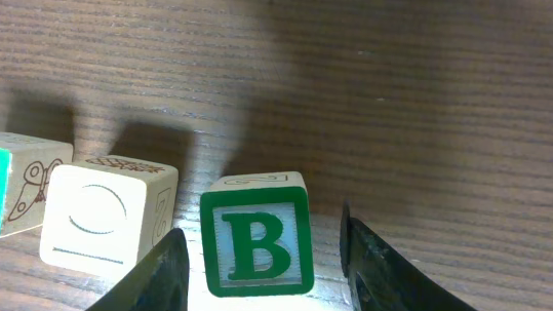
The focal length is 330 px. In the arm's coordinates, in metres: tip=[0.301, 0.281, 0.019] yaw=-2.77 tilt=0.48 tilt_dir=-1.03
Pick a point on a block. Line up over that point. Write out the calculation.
Block: pixel (253, 204)
Going straight down, the gripper lands at: (255, 254)
Error right in the image ≈ -0.001 m
Error up in the image ≈ 0.015 m
Image right, in the arm's axes = (cos(yaw), sin(yaw)) = (cos(-2.77), sin(-2.77)) = (-0.932, -0.363)
Image up, in the arm's axes = (-sin(yaw), cos(yaw)) = (0.363, -0.932)
Move = error right × image right + error up × image up = -0.001 × (-0.932, -0.363) + 0.015 × (0.363, -0.932) = (0.006, -0.014) m
Goal = tip + move = (0.301, 0.281) + (0.006, -0.014) = (0.307, 0.267) m
Length of the move = √(0.006² + (-0.014)²) = 0.015 m
Lined up already (within 0.02 m)? 0.015 < 0.02, so yes
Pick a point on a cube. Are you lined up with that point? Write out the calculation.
Cube: pixel (108, 222)
Going straight down, the gripper lands at: (255, 254)
Error right in the image ≈ -0.043 m
Error up in the image ≈ 0.009 m
Image right, in the arm's axes = (cos(yaw), sin(yaw)) = (cos(-2.77), sin(-2.77)) = (-0.932, -0.363)
Image up, in the arm's axes = (-sin(yaw), cos(yaw)) = (0.363, -0.932)
Move = error right × image right + error up × image up = -0.043 × (-0.932, -0.363) + 0.009 × (0.363, -0.932) = (0.043, 0.007) m
Goal = tip + move = (0.301, 0.281) + (0.043, 0.007) = (0.344, 0.288) m
Length of the move = √(0.043² + 0.007²) = 0.044 m
Lined up (within 0.02 m)? 0.044 ≥ 0.02, so no
